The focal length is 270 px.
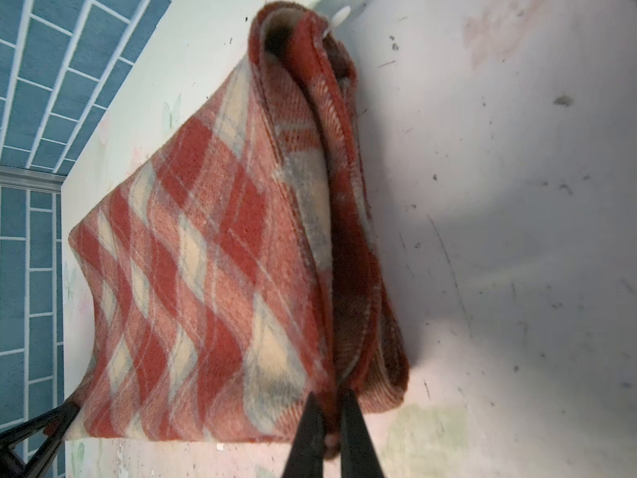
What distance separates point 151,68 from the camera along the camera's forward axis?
32.5 centimetres

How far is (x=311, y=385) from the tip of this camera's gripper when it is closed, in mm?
7

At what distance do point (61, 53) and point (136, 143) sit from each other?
6.55 inches

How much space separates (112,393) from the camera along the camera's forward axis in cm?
25.6

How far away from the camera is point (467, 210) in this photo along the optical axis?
0.362 ft

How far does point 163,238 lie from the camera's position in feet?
0.652

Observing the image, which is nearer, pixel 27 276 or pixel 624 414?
pixel 624 414

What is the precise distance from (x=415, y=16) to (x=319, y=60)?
0.174 feet

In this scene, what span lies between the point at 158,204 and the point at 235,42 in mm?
135

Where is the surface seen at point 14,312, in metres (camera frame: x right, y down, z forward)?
(-0.616, 0.139, 0.566)

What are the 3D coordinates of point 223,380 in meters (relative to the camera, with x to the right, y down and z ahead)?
(-0.053, 0.074, 0.150)

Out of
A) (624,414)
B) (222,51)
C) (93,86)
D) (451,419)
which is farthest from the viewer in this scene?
(93,86)

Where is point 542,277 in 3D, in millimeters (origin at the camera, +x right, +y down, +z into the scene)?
(81, 13, 94)

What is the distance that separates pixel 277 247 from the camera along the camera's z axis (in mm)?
114

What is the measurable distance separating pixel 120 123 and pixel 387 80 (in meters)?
0.404

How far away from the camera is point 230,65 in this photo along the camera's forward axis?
8.86 inches

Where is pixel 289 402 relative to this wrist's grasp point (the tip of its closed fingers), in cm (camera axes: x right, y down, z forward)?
(-1.4, 0.6, 1.2)

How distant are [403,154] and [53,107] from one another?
0.596 m

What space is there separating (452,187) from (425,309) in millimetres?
51

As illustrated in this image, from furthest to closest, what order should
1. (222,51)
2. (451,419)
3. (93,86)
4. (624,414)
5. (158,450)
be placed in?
(93,86), (158,450), (222,51), (451,419), (624,414)

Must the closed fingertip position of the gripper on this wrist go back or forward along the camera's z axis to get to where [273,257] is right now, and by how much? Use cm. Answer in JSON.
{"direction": "forward", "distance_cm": 2.5}

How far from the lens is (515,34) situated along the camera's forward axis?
10.4 cm

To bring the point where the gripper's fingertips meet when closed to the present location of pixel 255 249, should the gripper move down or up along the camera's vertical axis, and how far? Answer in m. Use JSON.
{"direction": "up", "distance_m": 0.049}

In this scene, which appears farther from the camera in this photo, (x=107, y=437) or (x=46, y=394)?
(x=46, y=394)

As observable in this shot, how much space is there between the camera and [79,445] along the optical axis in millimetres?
469

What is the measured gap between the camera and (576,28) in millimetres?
93

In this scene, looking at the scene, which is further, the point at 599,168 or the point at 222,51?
the point at 222,51
